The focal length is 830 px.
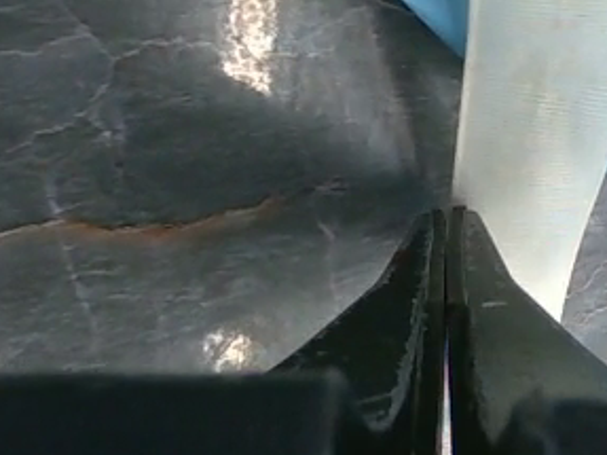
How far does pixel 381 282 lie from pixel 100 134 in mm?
47

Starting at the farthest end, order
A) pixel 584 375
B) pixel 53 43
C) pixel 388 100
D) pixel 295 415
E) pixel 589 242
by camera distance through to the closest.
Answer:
1. pixel 589 242
2. pixel 388 100
3. pixel 53 43
4. pixel 584 375
5. pixel 295 415

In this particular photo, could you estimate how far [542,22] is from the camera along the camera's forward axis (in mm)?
100

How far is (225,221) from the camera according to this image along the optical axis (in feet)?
0.453

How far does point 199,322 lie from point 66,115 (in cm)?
4.1

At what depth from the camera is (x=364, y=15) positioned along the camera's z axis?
0.133 m

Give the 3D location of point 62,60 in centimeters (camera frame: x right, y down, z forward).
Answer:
(-3.3, -2.3, 12.0)

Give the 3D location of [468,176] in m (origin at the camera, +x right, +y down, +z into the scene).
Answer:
(0.026, -0.008, 0.131)

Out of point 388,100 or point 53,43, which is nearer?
point 53,43

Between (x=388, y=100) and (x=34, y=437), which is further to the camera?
(x=388, y=100)

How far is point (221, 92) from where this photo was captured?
0.130 metres

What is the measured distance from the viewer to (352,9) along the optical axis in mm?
132

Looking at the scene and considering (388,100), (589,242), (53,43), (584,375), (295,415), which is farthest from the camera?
(589,242)

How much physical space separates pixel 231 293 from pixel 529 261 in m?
0.051

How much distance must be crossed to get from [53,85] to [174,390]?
93mm

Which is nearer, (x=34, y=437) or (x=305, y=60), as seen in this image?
(x=34, y=437)

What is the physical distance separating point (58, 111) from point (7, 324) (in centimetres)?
3.3

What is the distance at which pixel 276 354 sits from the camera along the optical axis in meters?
0.151

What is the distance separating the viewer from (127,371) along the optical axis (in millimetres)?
142

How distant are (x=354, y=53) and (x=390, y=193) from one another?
1.05 inches

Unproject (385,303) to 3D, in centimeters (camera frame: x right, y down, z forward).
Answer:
(1.0, 0.9, 10.2)

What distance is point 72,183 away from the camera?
127 millimetres

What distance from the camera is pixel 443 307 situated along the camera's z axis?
10.4 cm
